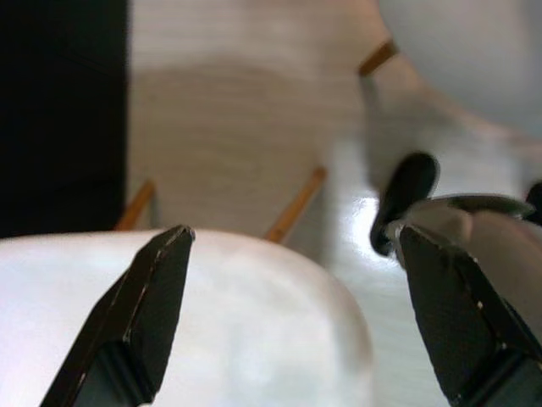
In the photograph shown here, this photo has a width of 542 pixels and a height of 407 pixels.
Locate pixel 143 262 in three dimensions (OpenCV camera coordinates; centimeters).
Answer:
(-3.1, 1.5, 8.2)

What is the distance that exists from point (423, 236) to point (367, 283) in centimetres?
57.9

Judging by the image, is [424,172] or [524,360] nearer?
[524,360]

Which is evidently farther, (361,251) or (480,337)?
(361,251)

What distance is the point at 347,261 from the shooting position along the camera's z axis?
2.103ft

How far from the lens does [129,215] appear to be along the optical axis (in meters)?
0.670

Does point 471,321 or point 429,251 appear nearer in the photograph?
point 471,321

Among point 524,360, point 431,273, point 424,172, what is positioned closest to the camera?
point 524,360

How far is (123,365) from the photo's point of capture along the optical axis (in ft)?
0.226

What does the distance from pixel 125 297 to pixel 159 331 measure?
1.3cm

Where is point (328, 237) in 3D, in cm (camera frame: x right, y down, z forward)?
(10.1, 6.7, 63.9)

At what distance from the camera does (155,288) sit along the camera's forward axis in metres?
0.080

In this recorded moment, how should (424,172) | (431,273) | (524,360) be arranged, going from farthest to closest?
(424,172) → (431,273) → (524,360)

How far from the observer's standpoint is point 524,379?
6.6cm

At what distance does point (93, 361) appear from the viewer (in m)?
0.063

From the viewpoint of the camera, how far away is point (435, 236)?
0.323ft

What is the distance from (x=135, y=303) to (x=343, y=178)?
564 millimetres

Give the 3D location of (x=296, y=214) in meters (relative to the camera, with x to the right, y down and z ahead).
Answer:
(0.035, 0.020, 0.521)

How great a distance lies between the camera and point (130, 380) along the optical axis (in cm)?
7.2

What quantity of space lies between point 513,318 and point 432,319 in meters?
0.023

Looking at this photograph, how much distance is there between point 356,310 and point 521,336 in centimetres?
19.0

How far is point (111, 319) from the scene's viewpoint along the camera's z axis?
0.069 m
